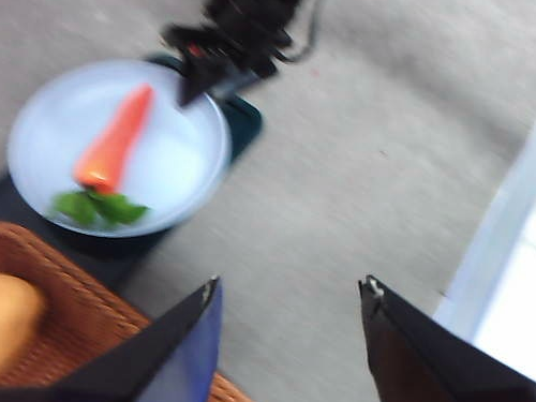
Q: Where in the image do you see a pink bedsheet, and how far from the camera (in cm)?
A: Not in the image.
Q: At which pixel can you see the plate, and how far away, in cm?
A: <173, 166>, 49.8cm
